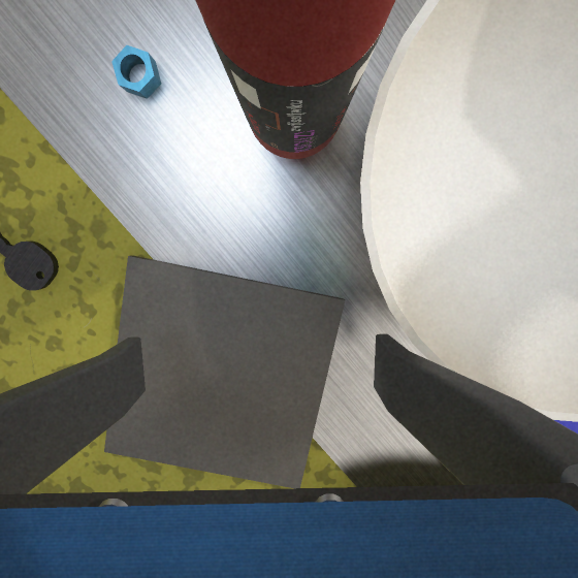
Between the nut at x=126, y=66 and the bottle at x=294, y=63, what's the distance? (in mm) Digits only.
121
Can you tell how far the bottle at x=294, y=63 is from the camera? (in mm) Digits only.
67
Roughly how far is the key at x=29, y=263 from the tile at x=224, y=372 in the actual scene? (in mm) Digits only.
108
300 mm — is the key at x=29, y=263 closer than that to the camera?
yes
